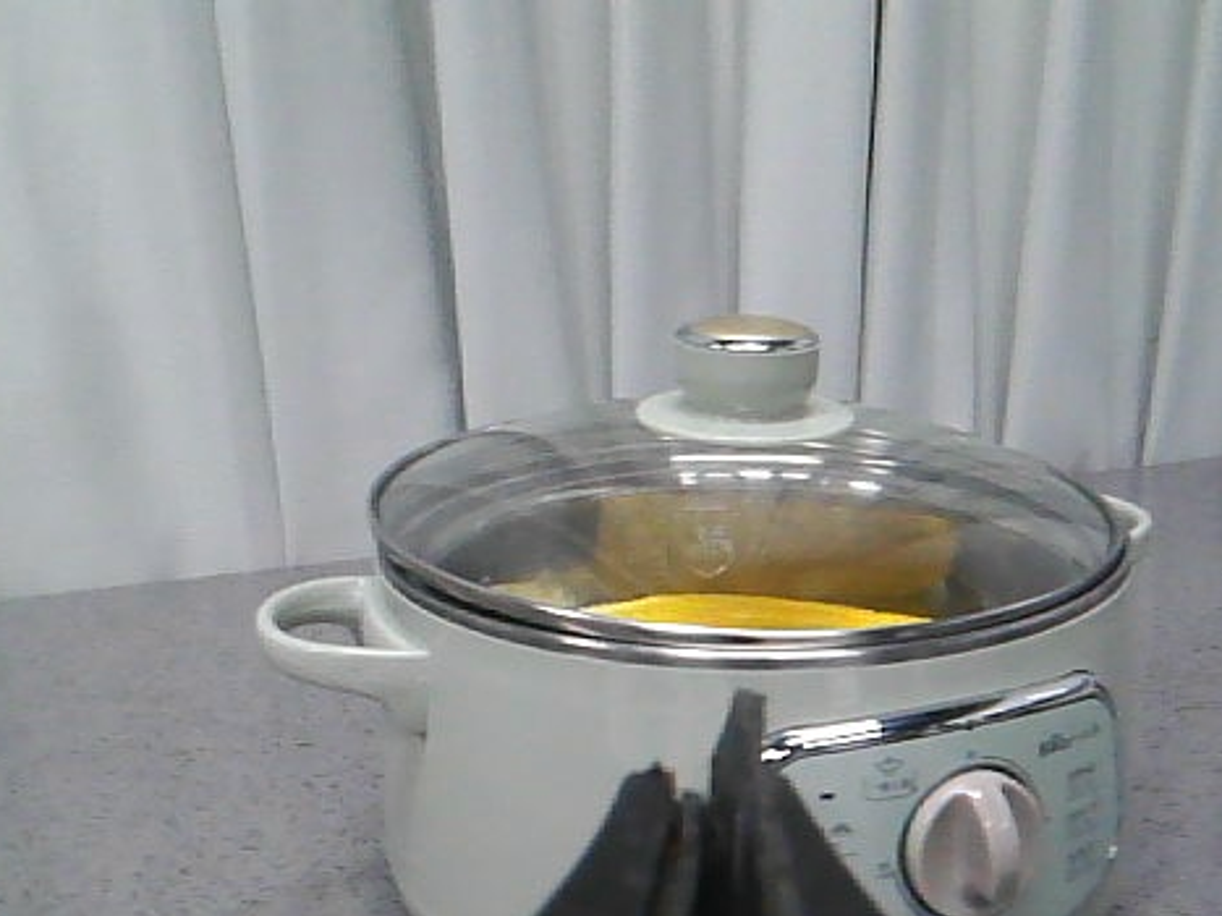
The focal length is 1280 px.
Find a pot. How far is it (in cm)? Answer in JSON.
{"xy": [571, 621], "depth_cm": 31.8}
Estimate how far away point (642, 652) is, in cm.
31.1
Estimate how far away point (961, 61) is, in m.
0.87
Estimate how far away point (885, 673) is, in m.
0.31
